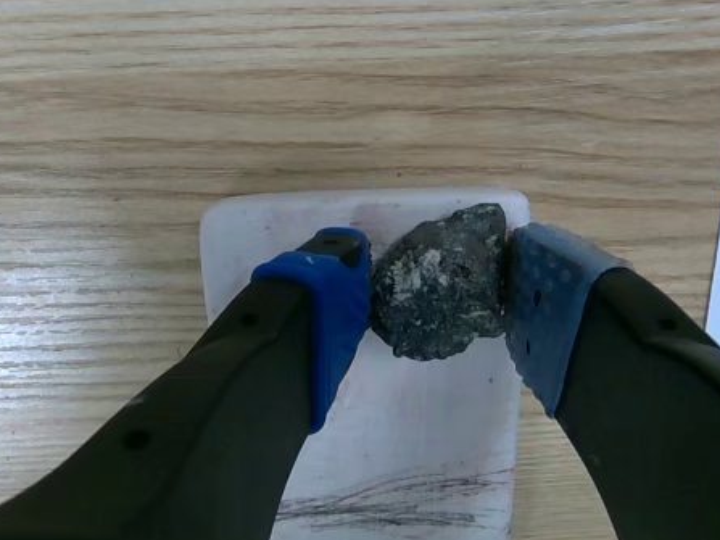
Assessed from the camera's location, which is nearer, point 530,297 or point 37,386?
point 530,297

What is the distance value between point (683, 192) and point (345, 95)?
7.3cm

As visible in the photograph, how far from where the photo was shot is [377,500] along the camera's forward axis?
0.14 m

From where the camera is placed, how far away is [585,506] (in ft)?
0.53

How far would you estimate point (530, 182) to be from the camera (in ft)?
0.42

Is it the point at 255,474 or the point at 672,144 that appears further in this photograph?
the point at 672,144

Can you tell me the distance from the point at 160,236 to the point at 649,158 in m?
0.10

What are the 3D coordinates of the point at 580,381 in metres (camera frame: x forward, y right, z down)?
(0.111, 0.039, 0.020)

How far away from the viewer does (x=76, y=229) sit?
0.440 ft

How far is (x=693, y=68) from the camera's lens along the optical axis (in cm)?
11.9

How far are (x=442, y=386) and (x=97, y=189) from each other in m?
0.08

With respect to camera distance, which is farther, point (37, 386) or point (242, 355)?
point (37, 386)

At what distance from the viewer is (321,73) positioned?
12.1cm

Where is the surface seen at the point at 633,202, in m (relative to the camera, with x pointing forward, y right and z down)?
(0.130, 0.057, -0.014)

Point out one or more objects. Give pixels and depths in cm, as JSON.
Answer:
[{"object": "streak plate", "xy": [406, 411], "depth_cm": 13.5}, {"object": "mineral", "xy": [440, 281], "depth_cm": 13.0}]

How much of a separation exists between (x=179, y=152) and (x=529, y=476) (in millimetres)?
112

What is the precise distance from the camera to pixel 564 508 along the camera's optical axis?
0.16 meters

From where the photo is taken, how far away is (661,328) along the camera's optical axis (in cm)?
9.5
